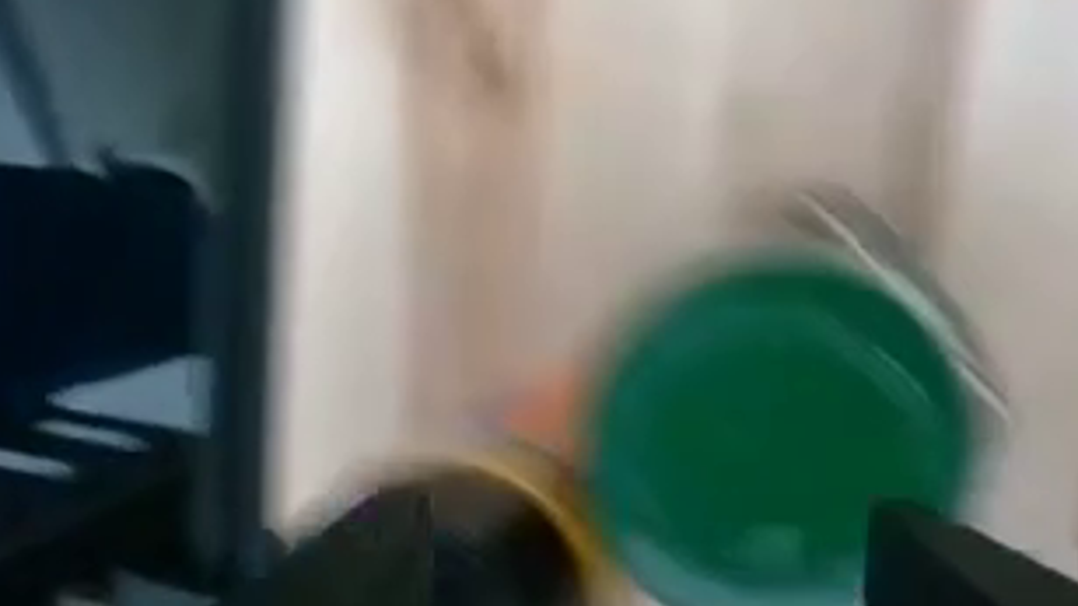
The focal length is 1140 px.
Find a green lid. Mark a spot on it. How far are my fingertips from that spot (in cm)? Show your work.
Where the fingertips would meet: at (661, 540), depth ~ 10.9 cm
Green lid: at (782, 415), depth ~ 12.5 cm
Forward = object depth - fingertip depth = 12.5 - 10.9 = 1.6 cm
Right of the fingertips ~ 1.5 cm
Down from the fingertips ~ -1.1 cm
Straight-line distance = sqrt(forward**2 + right**2 + down**2) = sqrt(1.6**2 + 1.5**2 + (-1.1)**2) = 2.5 cm
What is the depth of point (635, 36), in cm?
22.7
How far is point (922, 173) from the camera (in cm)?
21.6
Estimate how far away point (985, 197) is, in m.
0.213
